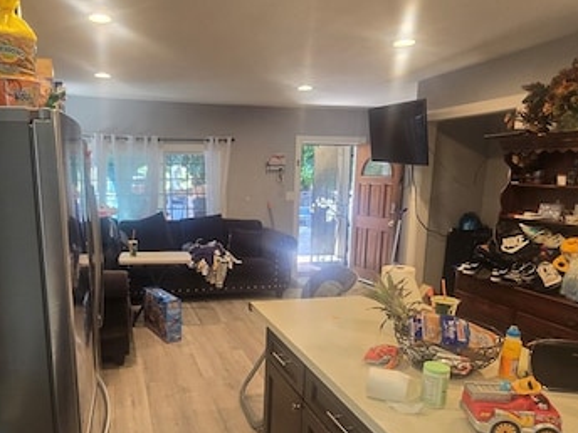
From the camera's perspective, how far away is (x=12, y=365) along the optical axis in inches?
40.7

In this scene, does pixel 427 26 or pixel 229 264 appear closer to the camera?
pixel 427 26

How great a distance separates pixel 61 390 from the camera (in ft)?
3.56

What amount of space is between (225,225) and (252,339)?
2.29 meters

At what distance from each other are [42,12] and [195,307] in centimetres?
334

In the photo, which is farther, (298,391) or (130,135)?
(130,135)

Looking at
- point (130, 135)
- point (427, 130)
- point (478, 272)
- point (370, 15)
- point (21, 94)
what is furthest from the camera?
point (130, 135)

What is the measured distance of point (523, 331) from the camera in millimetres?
3232

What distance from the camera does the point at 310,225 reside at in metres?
7.92

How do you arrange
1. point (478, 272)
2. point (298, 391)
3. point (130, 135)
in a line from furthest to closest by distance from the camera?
point (130, 135)
point (478, 272)
point (298, 391)

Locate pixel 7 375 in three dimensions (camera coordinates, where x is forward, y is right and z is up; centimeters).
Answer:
(103, -75, -42)

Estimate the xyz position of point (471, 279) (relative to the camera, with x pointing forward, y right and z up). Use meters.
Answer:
(3.69, 1.36, -0.51)

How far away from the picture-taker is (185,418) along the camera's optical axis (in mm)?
2649

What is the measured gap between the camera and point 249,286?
213 inches

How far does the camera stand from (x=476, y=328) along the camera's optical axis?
5.37ft

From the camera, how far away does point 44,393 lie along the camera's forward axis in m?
1.07

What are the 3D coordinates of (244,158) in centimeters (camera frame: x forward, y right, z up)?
(657, -70, 82)

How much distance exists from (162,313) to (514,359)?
313 cm

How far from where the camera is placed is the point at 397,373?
136cm

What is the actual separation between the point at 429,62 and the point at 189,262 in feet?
9.61

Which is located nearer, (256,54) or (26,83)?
(26,83)

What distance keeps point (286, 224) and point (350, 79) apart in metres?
2.62

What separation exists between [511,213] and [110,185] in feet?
15.0
